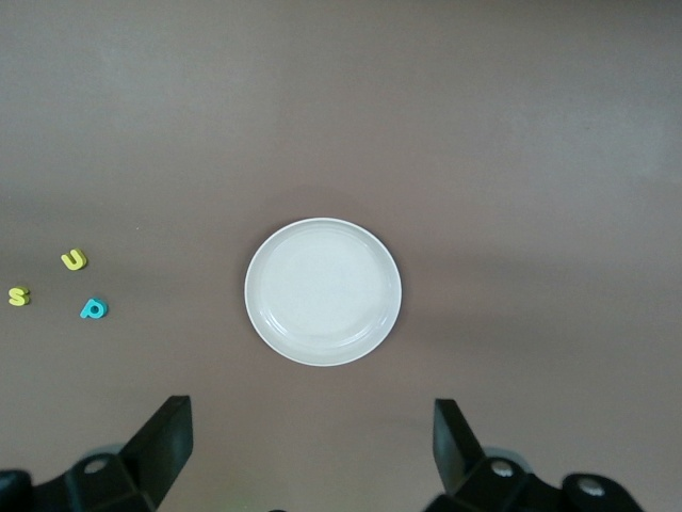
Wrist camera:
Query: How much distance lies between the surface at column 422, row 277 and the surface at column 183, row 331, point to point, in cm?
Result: 32.9cm.
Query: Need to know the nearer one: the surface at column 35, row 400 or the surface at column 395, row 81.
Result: The surface at column 395, row 81.
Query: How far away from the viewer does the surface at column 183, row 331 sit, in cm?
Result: 55.9cm.
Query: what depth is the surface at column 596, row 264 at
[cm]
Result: 54.1cm.
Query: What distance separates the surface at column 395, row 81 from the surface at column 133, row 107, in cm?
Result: 31.3cm.
